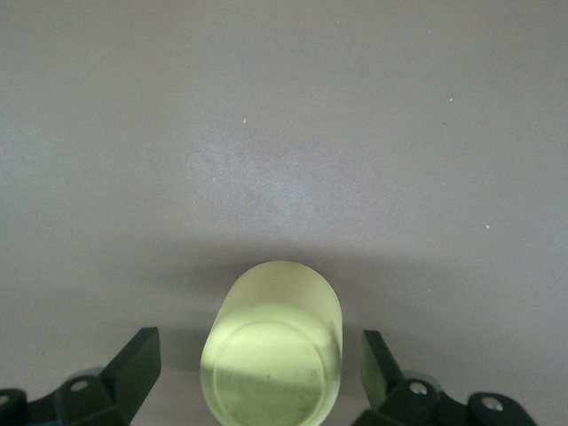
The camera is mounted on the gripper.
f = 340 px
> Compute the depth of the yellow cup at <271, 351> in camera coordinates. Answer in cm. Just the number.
13.1
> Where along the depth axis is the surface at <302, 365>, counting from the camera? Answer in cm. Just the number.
13.1
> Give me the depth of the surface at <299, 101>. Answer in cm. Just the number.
21.9
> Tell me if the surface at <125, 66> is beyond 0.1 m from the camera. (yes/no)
yes
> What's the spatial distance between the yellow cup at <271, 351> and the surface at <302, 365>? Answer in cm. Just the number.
1.3
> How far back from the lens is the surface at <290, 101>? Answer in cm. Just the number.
21.9
